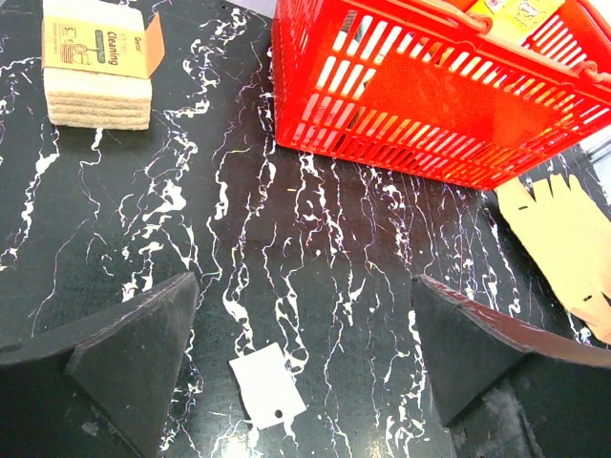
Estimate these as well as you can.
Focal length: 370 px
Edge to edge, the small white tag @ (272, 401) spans 2 inches.
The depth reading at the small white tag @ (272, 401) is 13 inches.
